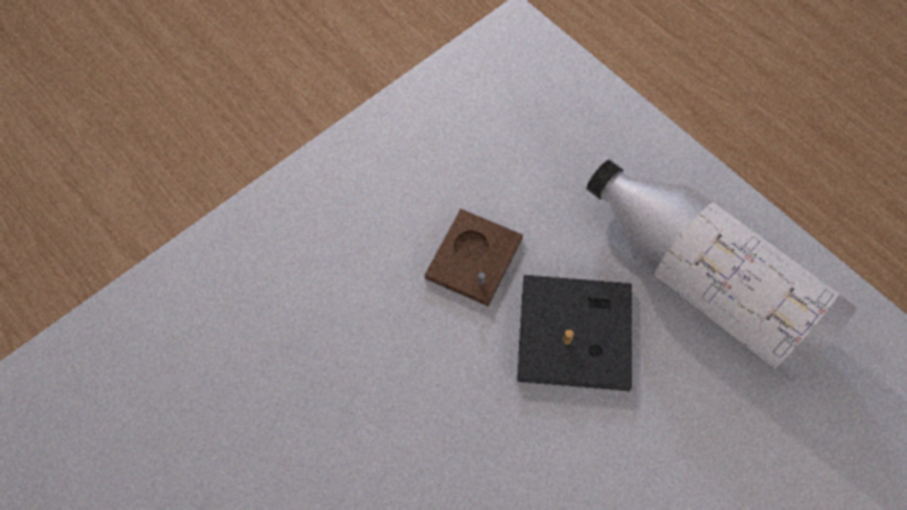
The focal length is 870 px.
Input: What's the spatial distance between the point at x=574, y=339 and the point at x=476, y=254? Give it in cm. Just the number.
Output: 10
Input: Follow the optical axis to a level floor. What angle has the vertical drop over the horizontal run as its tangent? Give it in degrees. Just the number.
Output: 64
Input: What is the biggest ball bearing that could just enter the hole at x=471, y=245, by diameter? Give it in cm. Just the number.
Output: 3
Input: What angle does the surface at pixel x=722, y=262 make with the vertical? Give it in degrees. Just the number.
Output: 65
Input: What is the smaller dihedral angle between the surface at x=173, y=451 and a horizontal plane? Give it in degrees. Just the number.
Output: 0
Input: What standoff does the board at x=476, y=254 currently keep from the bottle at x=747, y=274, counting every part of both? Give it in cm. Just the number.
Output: 6
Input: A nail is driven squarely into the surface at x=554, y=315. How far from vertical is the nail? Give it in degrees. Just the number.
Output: 0
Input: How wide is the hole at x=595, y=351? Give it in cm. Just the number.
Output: 1
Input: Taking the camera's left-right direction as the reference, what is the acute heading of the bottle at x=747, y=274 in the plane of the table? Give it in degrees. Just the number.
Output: 43
